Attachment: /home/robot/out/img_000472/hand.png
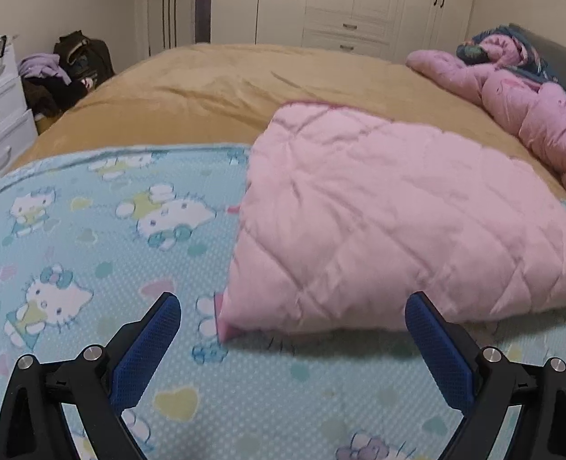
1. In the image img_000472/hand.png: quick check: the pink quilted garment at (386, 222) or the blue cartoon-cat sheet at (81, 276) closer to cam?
pink quilted garment
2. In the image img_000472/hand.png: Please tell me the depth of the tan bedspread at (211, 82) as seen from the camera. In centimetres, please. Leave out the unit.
67.9
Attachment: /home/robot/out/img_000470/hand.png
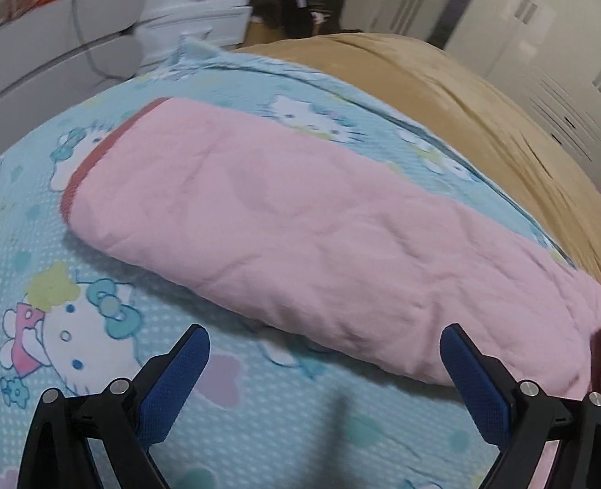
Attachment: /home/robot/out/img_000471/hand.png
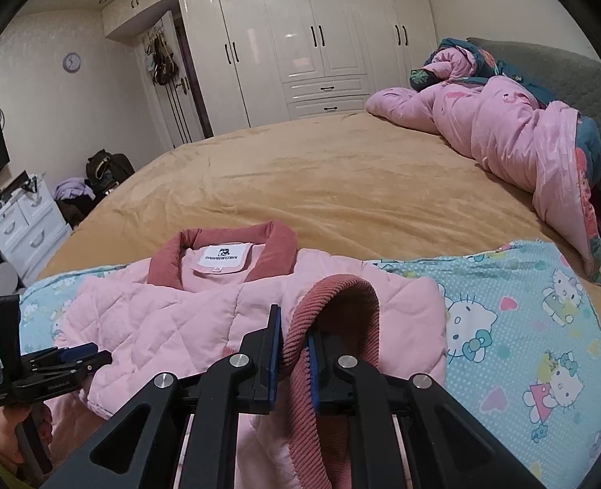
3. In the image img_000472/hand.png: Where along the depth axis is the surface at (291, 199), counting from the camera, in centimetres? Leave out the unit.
22.4
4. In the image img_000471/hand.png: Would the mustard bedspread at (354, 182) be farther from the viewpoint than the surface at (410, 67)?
No
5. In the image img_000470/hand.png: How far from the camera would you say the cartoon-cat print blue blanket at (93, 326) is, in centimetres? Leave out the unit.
13.0
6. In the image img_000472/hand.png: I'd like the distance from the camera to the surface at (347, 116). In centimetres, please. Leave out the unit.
33.7
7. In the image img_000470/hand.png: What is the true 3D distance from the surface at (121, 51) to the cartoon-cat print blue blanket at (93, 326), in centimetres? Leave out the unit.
99.4
